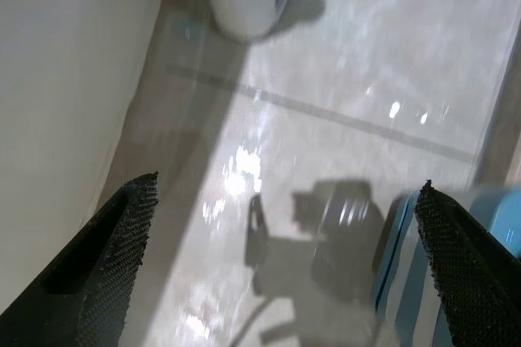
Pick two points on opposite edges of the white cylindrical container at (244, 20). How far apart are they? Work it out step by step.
Actual size ≈ 5.2 cm
Endpoints: (216, 20), (277, 20)
Apparent size = 277 - 216 = 61 px
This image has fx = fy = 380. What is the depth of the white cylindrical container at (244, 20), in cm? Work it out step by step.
Depth = focal length × actual size / apparent size = 380 × 5.2 / 61 = 32.4 cm
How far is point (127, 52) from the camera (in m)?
0.309
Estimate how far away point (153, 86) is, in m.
0.339
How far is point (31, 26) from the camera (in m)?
0.205
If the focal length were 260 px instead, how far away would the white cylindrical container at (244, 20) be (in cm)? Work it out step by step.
Depth = focal length × actual size / apparent size = 260 × 5.2 / 61 = 22.2 cm
